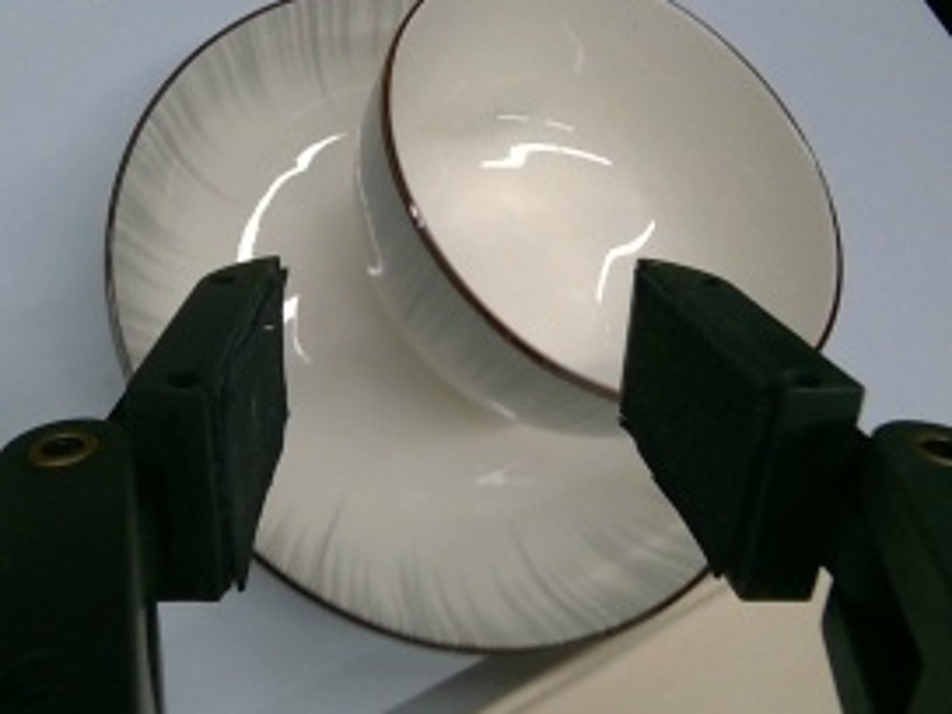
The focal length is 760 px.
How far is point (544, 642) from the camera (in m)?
0.161
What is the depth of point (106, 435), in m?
0.072
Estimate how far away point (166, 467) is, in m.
0.074
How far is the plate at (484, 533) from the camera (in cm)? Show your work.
Real size: about 16.0 cm
Edge pixels: (206, 44), (506, 650)
Size in the image = sqrt((506 - 206)^2 + (650 - 44)^2) = 676 px
Depth = focal length * real size / size in the image = 760 * 16.0 / 676 = 18.0 cm
